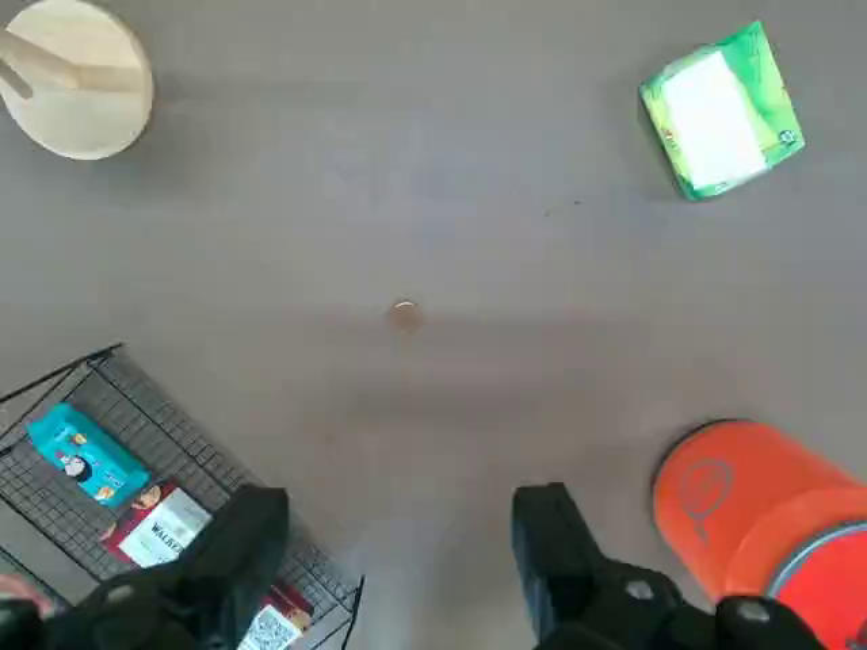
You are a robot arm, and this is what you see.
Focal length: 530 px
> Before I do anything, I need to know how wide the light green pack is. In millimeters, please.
121 mm
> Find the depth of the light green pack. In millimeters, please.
487 mm
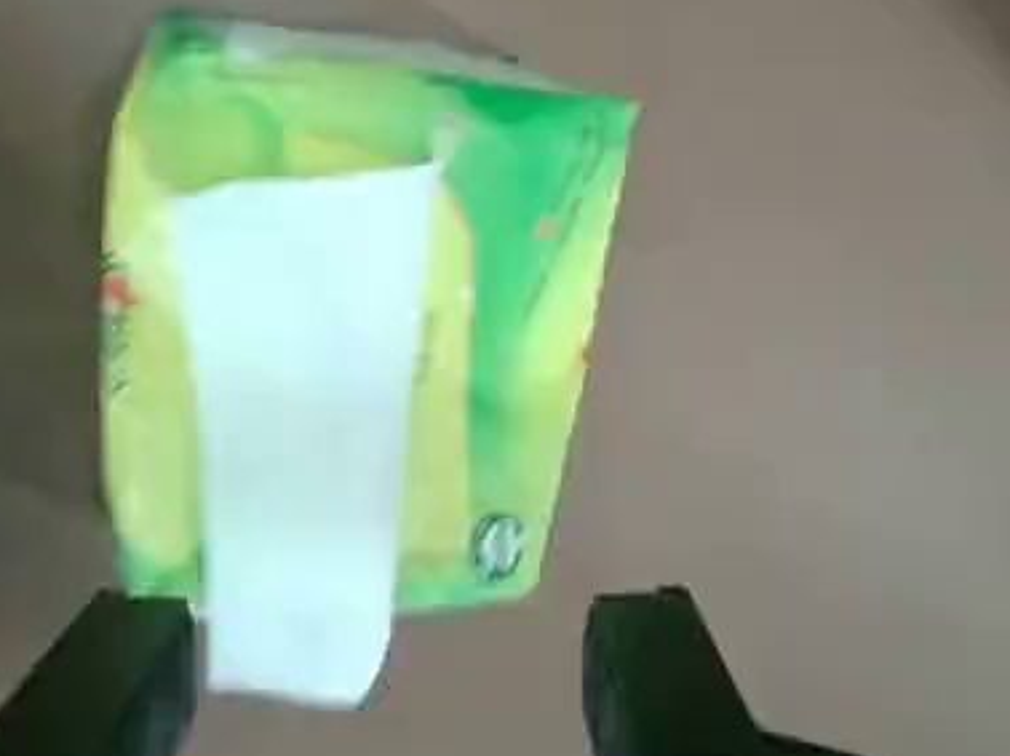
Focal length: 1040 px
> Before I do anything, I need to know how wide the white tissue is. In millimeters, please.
45 mm
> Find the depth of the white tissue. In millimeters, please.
210 mm
